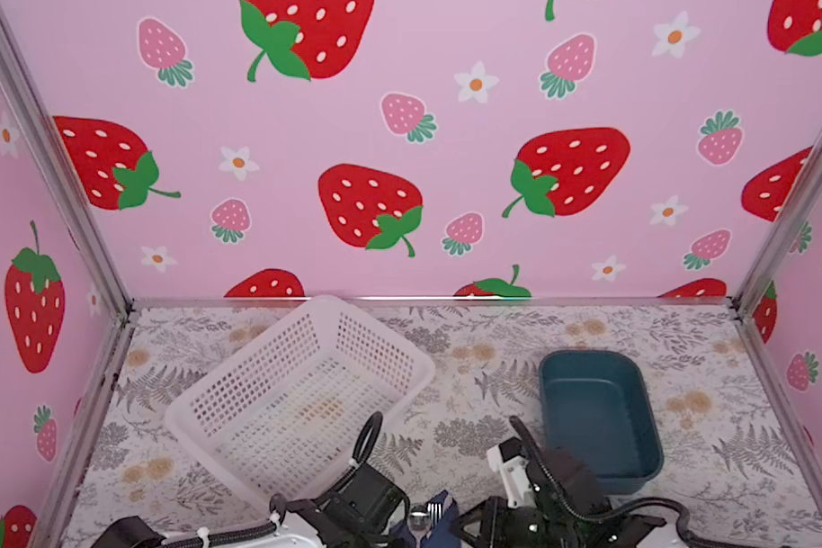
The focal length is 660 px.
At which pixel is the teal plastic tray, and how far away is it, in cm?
(599, 416), 110.8 cm
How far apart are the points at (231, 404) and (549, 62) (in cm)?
70.4
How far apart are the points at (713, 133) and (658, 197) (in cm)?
12.8
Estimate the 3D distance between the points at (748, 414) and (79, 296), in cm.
116.7
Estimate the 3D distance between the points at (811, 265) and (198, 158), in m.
1.024
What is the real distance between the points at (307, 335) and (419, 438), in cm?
26.2
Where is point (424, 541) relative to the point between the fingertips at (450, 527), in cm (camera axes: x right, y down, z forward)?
-3.2, 3.7, 7.3
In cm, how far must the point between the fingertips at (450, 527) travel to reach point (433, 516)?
9.6
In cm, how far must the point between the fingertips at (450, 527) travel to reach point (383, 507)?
15.1
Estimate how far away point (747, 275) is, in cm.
124.3
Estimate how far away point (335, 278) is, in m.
1.239
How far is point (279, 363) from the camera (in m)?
1.096
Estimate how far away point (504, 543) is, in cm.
77.9
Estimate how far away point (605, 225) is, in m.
1.150
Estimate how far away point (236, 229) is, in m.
1.157
